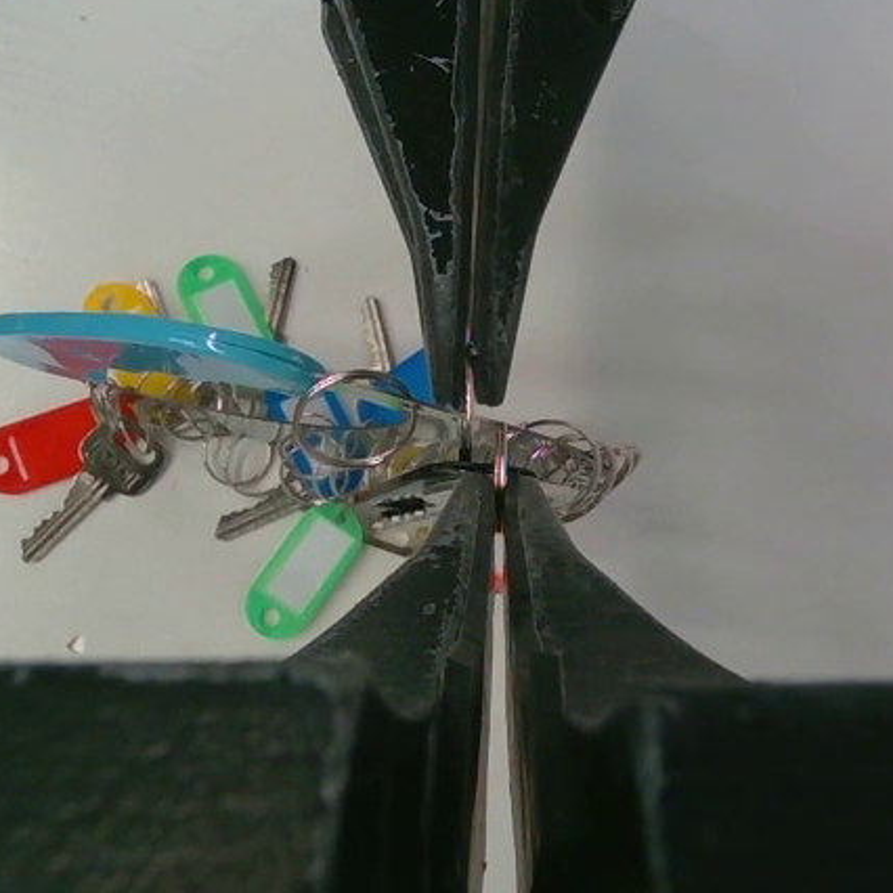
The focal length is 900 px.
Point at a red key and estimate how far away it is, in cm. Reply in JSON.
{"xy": [28, 453], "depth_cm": 28.3}
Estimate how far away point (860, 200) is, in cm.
40.2
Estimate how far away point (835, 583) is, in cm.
36.1
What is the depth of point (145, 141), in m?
0.31
